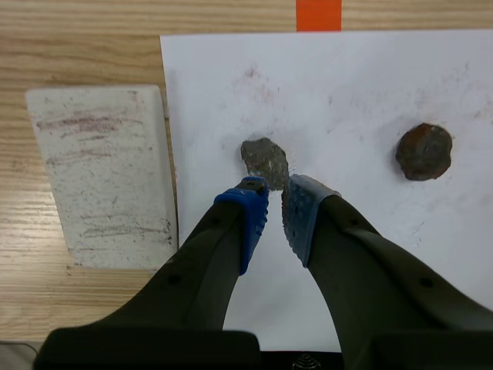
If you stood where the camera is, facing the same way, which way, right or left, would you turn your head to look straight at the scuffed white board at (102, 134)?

Left

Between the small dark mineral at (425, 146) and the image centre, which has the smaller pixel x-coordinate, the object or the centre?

The centre

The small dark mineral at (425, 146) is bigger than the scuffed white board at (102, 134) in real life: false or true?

False

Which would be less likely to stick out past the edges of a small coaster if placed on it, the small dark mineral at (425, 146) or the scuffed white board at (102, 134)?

The small dark mineral

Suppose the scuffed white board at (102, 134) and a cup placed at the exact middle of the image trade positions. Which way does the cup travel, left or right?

Left

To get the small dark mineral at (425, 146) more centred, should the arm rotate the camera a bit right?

Yes

